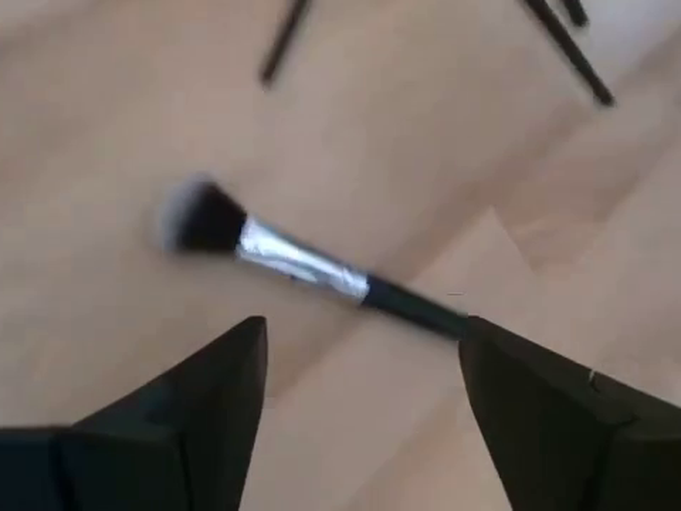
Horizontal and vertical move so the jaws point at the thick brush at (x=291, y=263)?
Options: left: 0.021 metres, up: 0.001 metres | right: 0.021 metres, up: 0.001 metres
left: 0.021 metres, up: 0.001 metres

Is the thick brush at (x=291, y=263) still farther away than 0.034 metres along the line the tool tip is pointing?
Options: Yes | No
Yes

